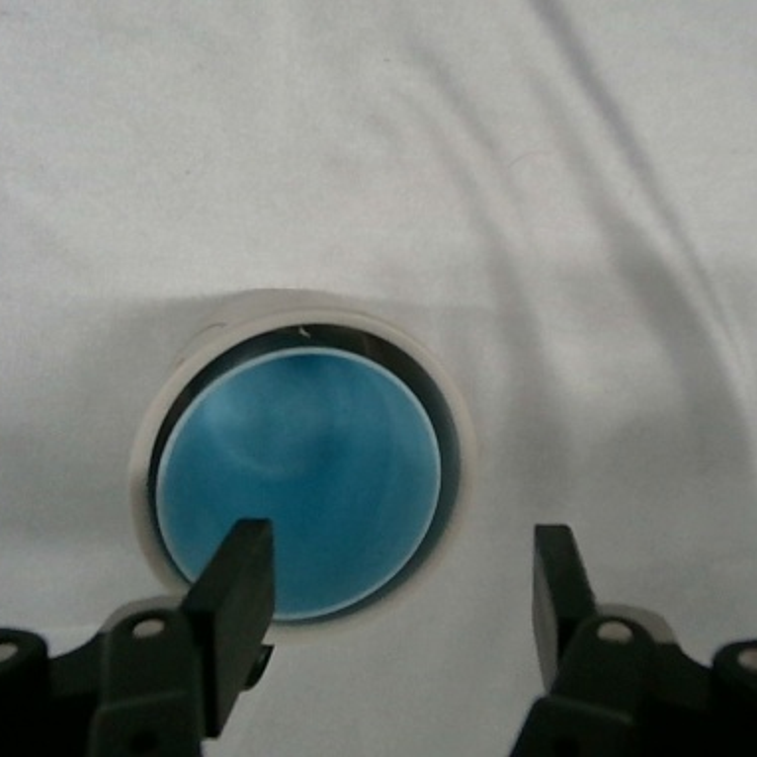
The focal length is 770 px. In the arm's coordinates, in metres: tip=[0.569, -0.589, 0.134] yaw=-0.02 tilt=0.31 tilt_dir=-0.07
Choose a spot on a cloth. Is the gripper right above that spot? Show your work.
Cloth: at (671, 109)
Spot straight below the gripper: (319, 430)
Offset right in the picture ~ 0.156 m
Offset up in the picture ~ 0.120 m
Picture right, in the arm's axes = (cos(yaw), sin(yaw)) = (cos(-0.02), sin(-0.02)) = (1.000, -0.020)
Picture up, in the arm's axes = (-sin(yaw), cos(yaw)) = (0.020, 1.000)
Move = offset right * picture right + offset up * picture up = 0.156 * (1.000, -0.020) + 0.120 * (0.020, 1.000) = (0.158, 0.117) m
Goal = tip + move = (0.569, -0.589) + (0.158, 0.117) = (0.727, -0.472) m
Distance to move = sqrt(0.158**2 + 0.117**2) = 0.197 m
Lined up (within 0.02 m)? 0.197 >= 0.02, so no
